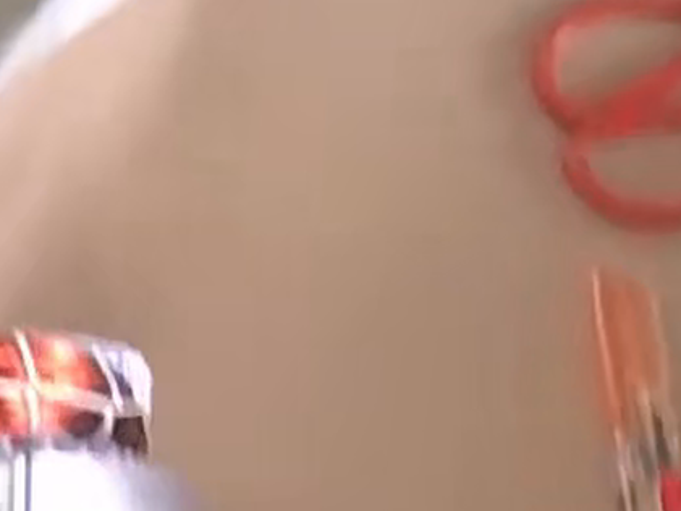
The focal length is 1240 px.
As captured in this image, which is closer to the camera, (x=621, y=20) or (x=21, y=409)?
(x=21, y=409)

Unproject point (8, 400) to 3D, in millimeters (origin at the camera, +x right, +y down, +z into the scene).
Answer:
(-73, 32, 270)

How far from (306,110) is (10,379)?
0.189m

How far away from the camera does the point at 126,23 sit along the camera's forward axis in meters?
0.407

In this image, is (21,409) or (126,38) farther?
(126,38)

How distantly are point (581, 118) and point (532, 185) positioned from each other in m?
0.030

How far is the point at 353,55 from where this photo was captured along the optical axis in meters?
0.439

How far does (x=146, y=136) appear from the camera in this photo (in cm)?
41.8

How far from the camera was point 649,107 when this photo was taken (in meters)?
0.446

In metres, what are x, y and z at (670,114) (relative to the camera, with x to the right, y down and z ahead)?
(0.117, -0.050, 0.446)

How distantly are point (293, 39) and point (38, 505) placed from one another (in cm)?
22.0

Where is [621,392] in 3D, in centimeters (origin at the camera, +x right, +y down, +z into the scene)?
(9.3, 4.5, 41.3)

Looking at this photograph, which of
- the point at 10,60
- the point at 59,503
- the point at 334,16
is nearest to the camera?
the point at 59,503

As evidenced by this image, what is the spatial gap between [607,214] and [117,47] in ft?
0.582

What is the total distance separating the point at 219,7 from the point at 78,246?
95 millimetres

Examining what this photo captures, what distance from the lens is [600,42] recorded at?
0.452m

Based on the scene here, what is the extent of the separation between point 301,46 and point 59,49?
0.085 m

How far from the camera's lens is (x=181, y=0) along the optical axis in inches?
16.40

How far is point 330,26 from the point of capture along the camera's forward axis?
0.439 metres

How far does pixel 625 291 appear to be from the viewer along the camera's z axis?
421 millimetres

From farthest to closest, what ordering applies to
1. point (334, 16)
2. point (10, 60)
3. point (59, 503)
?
point (334, 16) > point (10, 60) > point (59, 503)

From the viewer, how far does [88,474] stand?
275 millimetres
